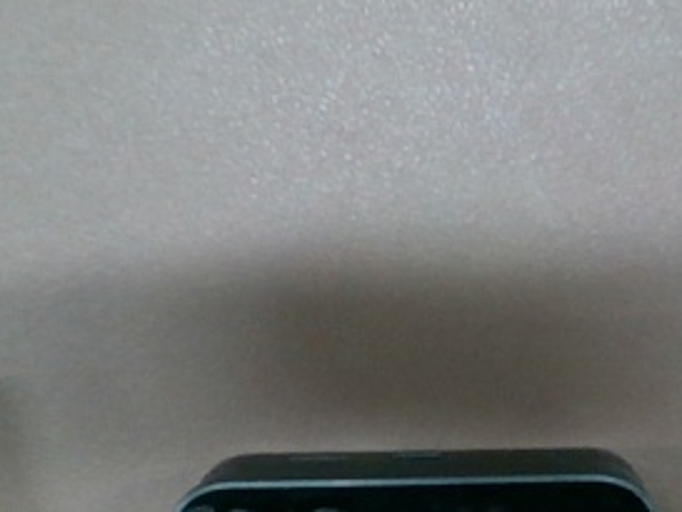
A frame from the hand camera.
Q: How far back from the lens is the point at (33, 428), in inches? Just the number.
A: 6.3
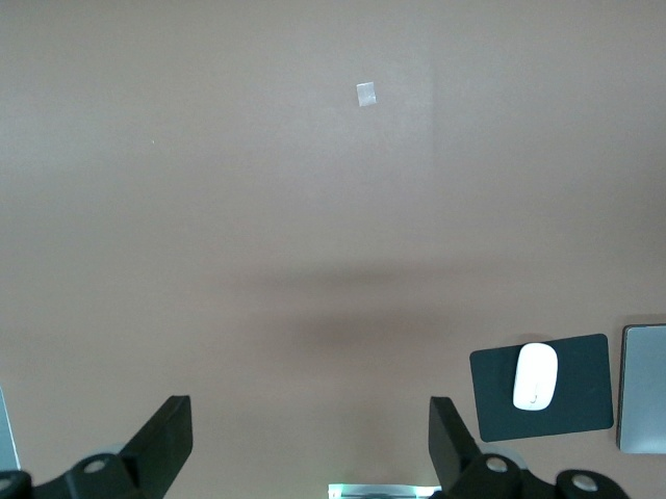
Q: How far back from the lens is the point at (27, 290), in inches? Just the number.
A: 26.7
